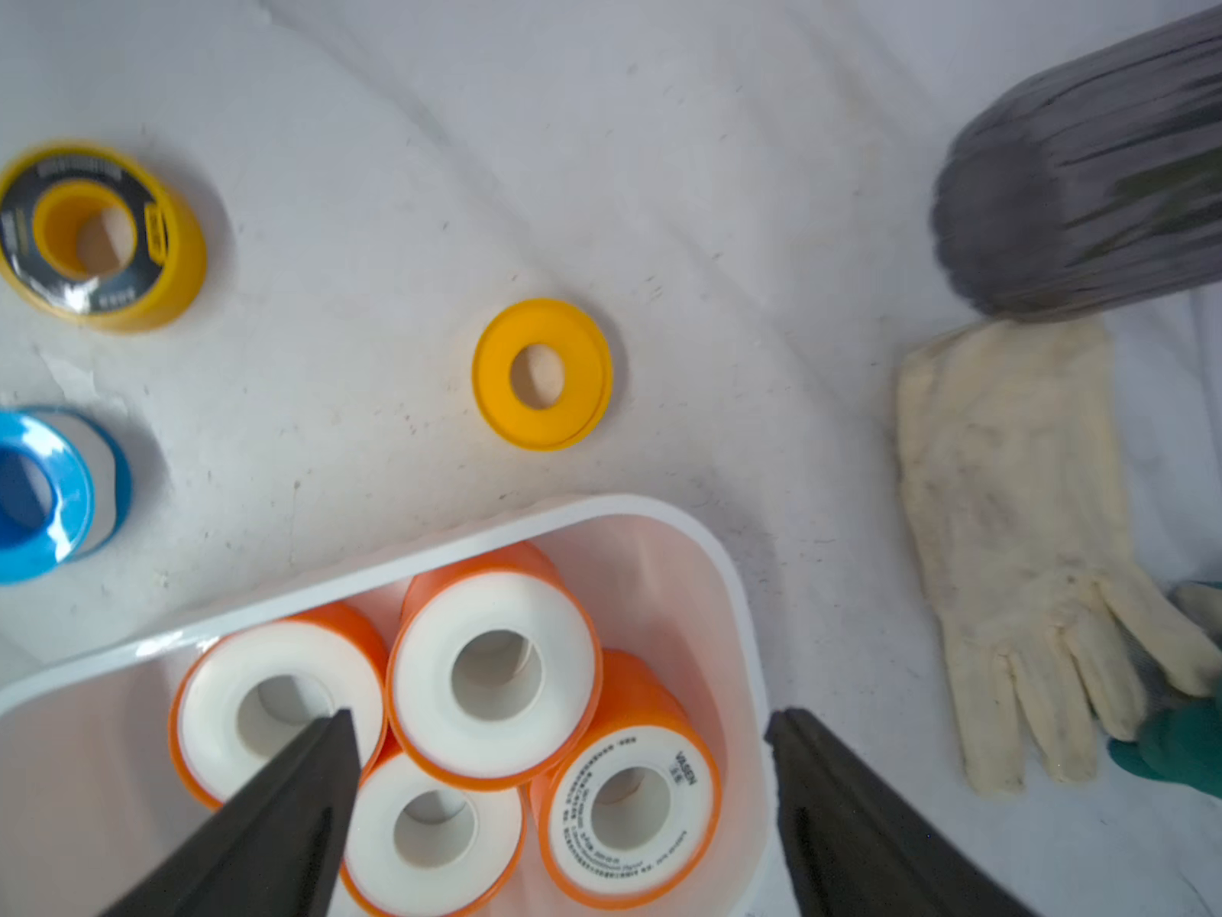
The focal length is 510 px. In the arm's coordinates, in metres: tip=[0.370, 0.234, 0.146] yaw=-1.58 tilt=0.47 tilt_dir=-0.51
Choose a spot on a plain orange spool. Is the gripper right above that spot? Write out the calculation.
Plain orange spool: at (359, 632)
Going straight down, the gripper lands at: (504, 597)
Gap right in the picture ≈ -0.051 m
Gap up in the picture ≈ -0.020 m
Picture right, in the arm's axes = (cos(yaw), sin(yaw)) = (cos(-1.58), sin(-1.58)) = (-0.009, -1.000)
Picture up, in the arm's axes = (-sin(yaw), cos(yaw)) = (1.000, -0.009)
Move = gap right × picture right + gap up × picture up = -0.051 × (-0.009, -1.000) + (-0.020) × (1.000, -0.009) = (-0.020, 0.051) m
New position = tip + move = (0.370, 0.234) + (-0.020, 0.051) = (0.350, 0.285) m
Distance to move = √((-0.020)² + 0.051²) = 0.055 m
Lined up (within 0.02 m)? 0.055 ≥ 0.02, so no
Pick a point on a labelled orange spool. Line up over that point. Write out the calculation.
Labelled orange spool: at (628, 804)
Going straight down, the gripper lands at: (504, 597)
Gap right in the picture ≈ 0.050 m
Gap up in the picture ≈ -0.082 m
Picture right, in the arm's axes = (cos(yaw), sin(yaw)) = (cos(-1.58), sin(-1.58)) = (-0.009, -1.000)
Picture up, in the arm's axes = (-sin(yaw), cos(yaw)) = (1.000, -0.009)
Move = gap right × picture right + gap up × picture up = 0.050 × (-0.009, -1.000) + (-0.082) × (1.000, -0.009) = (-0.082, -0.049) m
New position = tip + move = (0.370, 0.234) + (-0.082, -0.049) = (0.288, 0.185) m
Distance to move = √((-0.082)² + (-0.049)²) = 0.096 m
Lined up before moving (within 0.02 m)? 0.096 ≥ 0.02, so no
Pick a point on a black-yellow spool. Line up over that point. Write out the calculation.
Black-yellow spool: at (63, 189)
Going straight down, the gripper lands at: (504, 597)
Gap right in the picture ≈ -0.139 m
Gap up in the picture ≈ 0.124 m
Picture right, in the arm's axes = (cos(yaw), sin(yaw)) = (cos(-1.58), sin(-1.58)) = (-0.009, -1.000)
Picture up, in the arm's axes = (-sin(yaw), cos(yaw)) = (1.000, -0.009)
Move = gap right × picture right + gap up × picture up = -0.139 × (-0.009, -1.000) + 0.124 × (1.000, -0.009) = (0.125, 0.138) m
New position = tip + move = (0.370, 0.234) + (0.125, 0.138) = (0.495, 0.372) m
Distance to move = √(0.125² + 0.138²) = 0.186 m
Lined up before moving (within 0.02 m)? 0.186 ≥ 0.02, so no
